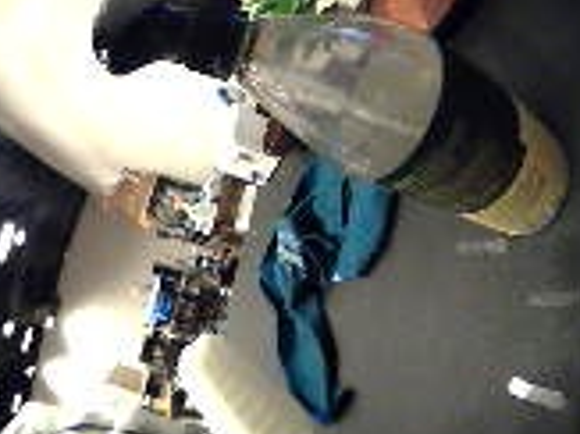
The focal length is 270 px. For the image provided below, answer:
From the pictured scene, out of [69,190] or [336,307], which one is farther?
[69,190]

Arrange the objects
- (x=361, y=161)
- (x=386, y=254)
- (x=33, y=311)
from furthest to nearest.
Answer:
(x=33, y=311) > (x=386, y=254) > (x=361, y=161)

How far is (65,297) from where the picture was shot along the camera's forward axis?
4.713 m

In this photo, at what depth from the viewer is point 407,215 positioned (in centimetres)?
31.0

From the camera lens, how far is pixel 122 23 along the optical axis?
68 mm

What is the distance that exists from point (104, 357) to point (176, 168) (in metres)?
5.113

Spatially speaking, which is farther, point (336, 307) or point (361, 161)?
point (336, 307)

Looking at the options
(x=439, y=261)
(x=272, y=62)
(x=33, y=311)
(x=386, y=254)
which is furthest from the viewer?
(x=33, y=311)

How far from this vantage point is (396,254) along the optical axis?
31.1cm

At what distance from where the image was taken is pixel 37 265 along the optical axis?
13.074ft

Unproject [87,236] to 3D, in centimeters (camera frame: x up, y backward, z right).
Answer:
(-65.1, -510.1, -454.4)

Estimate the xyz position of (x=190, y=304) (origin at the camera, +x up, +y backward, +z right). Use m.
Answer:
(-1.653, -4.686, -1.734)

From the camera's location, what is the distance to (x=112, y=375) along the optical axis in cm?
436.0

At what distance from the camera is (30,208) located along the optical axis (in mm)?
3462

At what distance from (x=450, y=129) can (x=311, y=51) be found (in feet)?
0.201

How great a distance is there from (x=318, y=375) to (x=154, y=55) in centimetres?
40.1

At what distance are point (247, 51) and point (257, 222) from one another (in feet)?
2.815

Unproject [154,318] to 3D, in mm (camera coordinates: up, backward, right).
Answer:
(-2089, -4763, -2499)

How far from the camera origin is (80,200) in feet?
16.833

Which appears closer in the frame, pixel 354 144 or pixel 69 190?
pixel 354 144

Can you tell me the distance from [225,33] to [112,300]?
649.2cm

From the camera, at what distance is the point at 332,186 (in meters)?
0.472

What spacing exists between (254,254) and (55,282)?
652.4 cm
